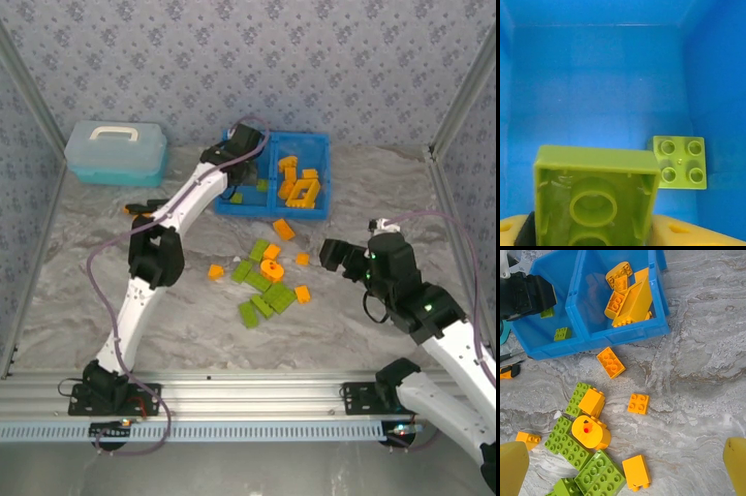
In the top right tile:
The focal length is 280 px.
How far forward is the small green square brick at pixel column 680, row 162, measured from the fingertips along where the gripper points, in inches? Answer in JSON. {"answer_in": 2.9}
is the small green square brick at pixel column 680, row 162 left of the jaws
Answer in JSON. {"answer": false}
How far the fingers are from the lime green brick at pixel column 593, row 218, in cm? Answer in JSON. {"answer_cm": 1.5}
